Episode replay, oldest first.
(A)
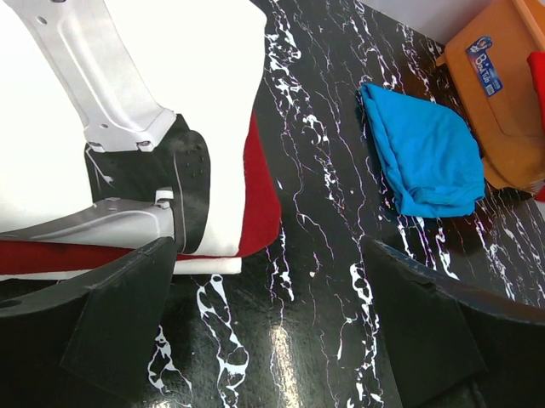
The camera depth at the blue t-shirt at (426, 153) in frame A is 463 millimetres.
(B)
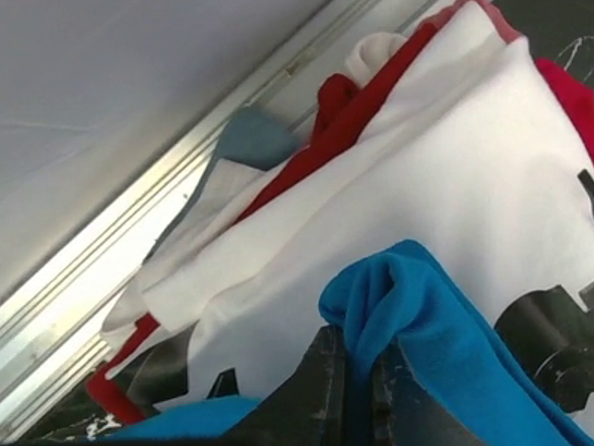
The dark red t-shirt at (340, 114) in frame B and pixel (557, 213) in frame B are 98 millimetres apart.
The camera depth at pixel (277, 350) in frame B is 236 millimetres.
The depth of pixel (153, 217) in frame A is 159 millimetres.
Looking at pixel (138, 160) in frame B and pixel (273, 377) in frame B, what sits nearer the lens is pixel (273, 377) in frame B.
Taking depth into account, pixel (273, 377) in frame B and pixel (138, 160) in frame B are 166 millimetres apart.
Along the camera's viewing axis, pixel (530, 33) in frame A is 535 millimetres out.
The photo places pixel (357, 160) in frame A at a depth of 426 millimetres.
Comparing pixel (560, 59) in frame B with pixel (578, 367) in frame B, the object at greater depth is pixel (560, 59) in frame B.
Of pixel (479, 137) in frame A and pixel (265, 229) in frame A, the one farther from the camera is pixel (479, 137) in frame A.
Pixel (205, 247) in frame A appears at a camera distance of 180 millimetres.
